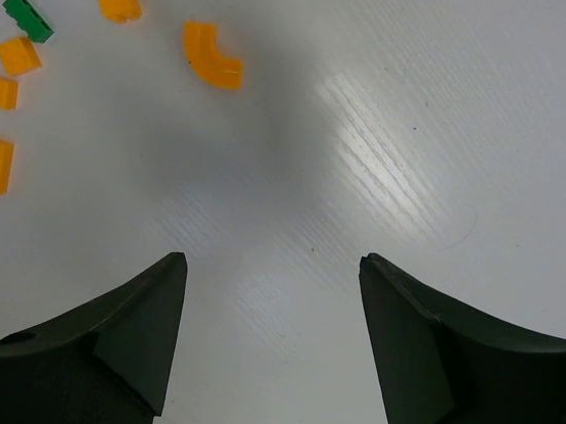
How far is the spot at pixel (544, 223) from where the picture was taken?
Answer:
It's roughly 24.6 cm from the lens.
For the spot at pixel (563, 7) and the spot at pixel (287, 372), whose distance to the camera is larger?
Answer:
the spot at pixel (287, 372)
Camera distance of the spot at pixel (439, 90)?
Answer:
Depth: 22.4 cm.
